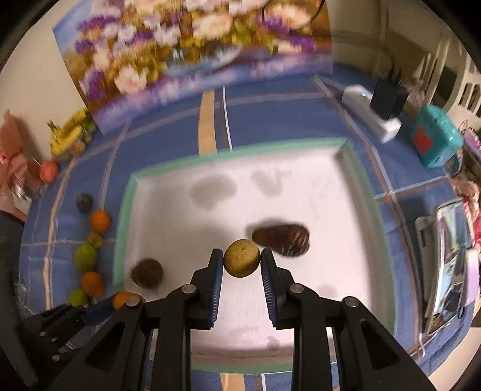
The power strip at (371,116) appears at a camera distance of 210mm.
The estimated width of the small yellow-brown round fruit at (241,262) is 22mm.
